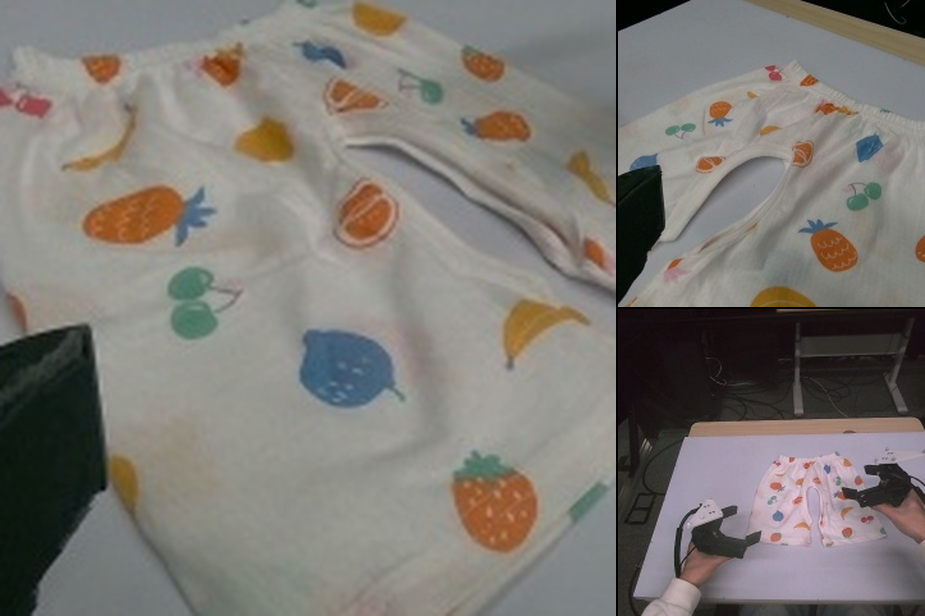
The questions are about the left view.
Operator: the depth at the shorts at (350, 287) (inches)?
Robot: 9.4
Operator: Is it point (139, 403) or point (149, 163) that's farther from the camera?
Robot: point (149, 163)
Operator: Less than 4.3 in from the camera: is that where point (153, 173) is?
Robot: no
Operator: Could you check if point (314, 508) is closer to the camera than 10 in?
Robot: yes
Operator: Would you say point (231, 110) sits under 29 in away from the camera?
Robot: yes
Operator: Point (532, 15) and point (97, 268): which one is nearer to the camera?
Robot: point (97, 268)
